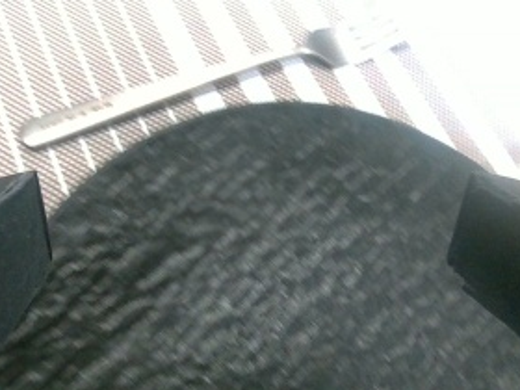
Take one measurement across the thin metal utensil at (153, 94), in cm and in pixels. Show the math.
Real size: about 18.2 cm
Endpoints: (21, 129), (396, 31)
Size in pixels = sqrt((396 - 21)^2 + (129 - 31)^2) = 388 px
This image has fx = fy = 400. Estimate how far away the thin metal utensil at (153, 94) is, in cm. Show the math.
Depth = focal length * real size / size in pixels = 400 * 18.2 / 388 = 18.8 cm
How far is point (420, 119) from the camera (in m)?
0.186
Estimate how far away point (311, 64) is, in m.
0.190
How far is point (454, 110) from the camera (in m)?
0.190
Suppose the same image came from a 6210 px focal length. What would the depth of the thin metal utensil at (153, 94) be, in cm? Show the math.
Depth = focal length * real size / size in pixels = 6210 * 18.2 / 388 = 291.3 cm
